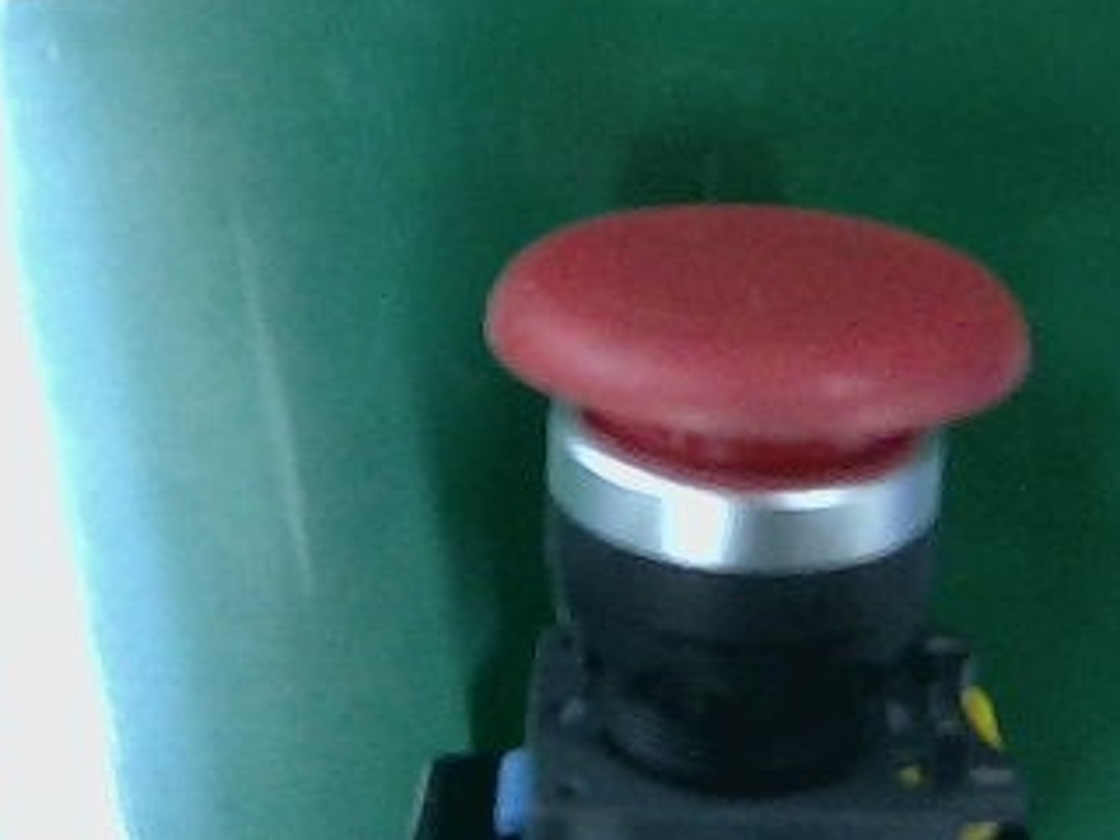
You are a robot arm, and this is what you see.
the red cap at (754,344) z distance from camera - 0.118m
